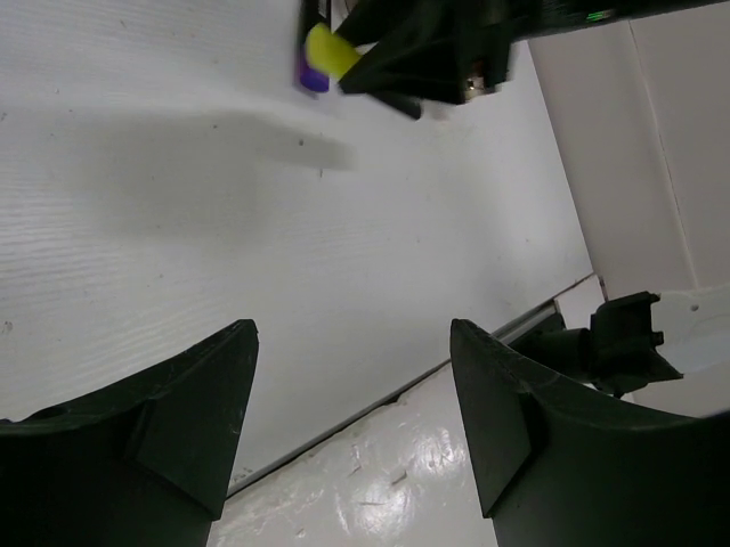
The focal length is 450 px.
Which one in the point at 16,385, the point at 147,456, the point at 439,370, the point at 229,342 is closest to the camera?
the point at 147,456

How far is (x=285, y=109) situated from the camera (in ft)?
1.096

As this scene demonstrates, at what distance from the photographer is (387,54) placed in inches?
8.83

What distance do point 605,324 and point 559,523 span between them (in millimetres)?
430

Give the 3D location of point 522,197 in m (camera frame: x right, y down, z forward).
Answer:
(0.210, -0.112, 0.604)

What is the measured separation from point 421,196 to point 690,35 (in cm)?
51.0

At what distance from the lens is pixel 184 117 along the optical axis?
0.274m

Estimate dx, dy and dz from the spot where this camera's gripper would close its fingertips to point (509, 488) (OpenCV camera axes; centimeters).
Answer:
(3.3, 2.5, -6.3)

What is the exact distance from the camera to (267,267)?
29.6cm

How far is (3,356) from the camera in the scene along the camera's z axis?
0.627 feet

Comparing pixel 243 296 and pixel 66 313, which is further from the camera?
pixel 243 296

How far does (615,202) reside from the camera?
719mm

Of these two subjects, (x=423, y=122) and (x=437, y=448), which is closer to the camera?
(x=437, y=448)

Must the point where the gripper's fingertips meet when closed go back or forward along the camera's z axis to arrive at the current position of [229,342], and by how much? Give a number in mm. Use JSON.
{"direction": "back", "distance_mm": 30}

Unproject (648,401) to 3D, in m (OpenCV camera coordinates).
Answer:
(0.480, 0.208, 0.756)

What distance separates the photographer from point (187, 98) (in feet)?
0.910

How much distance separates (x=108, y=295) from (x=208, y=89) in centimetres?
15.0

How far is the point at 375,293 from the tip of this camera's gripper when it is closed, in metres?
0.216

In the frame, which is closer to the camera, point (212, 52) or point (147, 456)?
point (147, 456)

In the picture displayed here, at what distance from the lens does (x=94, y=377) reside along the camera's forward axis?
0.701 feet

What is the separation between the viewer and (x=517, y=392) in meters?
0.083

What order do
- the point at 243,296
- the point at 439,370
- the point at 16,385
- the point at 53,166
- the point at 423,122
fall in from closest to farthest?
the point at 16,385 < the point at 53,166 < the point at 243,296 < the point at 439,370 < the point at 423,122

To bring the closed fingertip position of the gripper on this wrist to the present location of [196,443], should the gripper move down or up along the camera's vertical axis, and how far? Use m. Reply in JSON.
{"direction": "down", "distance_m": 0.020}

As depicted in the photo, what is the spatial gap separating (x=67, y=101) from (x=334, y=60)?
0.474 ft

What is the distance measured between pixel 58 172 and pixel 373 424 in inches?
10.01

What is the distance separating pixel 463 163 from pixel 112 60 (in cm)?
36.4

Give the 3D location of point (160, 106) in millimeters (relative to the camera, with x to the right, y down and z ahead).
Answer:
(-124, -104, 264)
